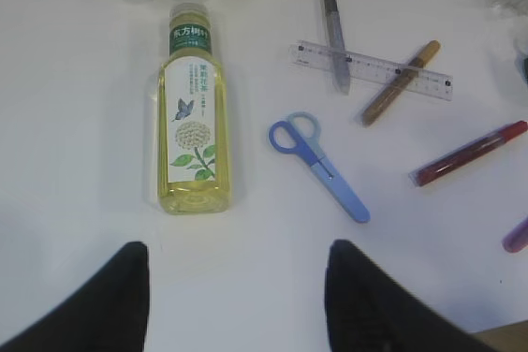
> More than 1 inch wide: is that true of the bottle? True or false?
true
> How long is the bottle please? Reply in plain English.
Roughly 7.7 inches.
> Where along the depth axis is the bottle, counting from the camera? Reply in plain English.
Looks like 15.0 inches.
